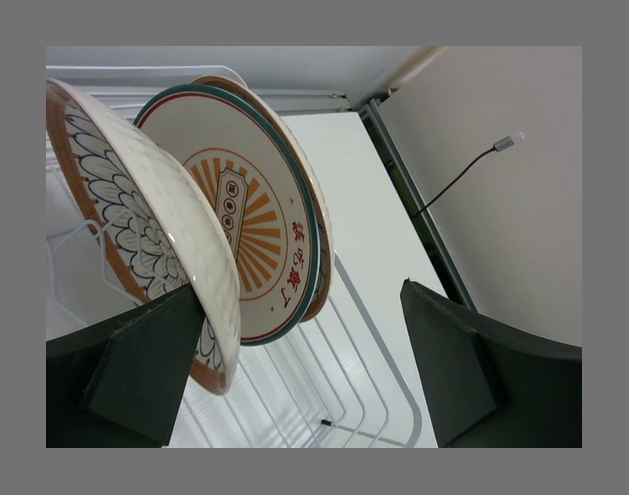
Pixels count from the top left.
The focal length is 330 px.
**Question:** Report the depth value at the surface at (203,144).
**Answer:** 24 cm

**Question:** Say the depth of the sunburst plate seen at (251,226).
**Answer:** 24 cm

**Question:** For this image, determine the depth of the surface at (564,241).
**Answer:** 68 cm

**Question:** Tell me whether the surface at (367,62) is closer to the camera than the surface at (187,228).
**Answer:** No

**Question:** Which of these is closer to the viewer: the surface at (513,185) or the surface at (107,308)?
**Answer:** The surface at (107,308)

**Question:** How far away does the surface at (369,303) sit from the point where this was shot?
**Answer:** 50 cm

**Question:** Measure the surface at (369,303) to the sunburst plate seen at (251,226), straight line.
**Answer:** 30 cm

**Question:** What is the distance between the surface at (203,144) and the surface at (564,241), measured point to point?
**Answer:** 74 cm

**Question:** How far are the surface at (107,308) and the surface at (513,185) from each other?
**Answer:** 76 cm

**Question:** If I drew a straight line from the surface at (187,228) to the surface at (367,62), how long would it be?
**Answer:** 66 cm

